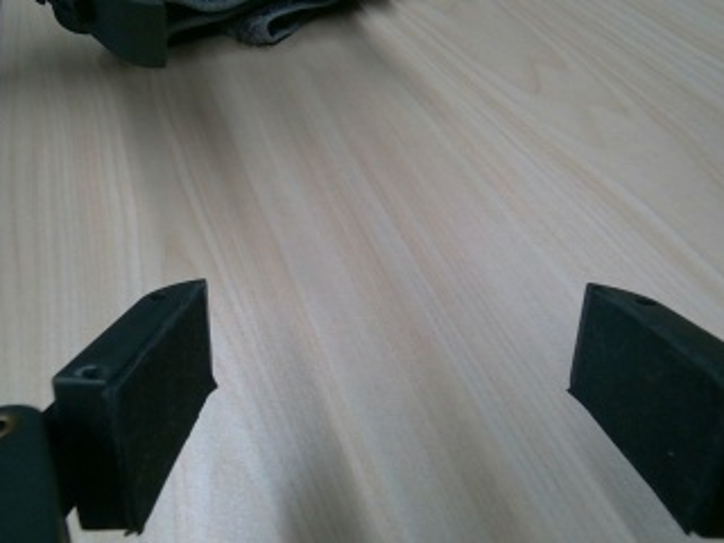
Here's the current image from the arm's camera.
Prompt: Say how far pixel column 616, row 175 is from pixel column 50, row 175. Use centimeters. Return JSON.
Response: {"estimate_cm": 23.4}

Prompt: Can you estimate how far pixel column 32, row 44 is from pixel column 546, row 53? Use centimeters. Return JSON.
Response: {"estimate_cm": 29.1}

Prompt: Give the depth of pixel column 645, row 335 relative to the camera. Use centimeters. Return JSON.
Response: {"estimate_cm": 8.0}

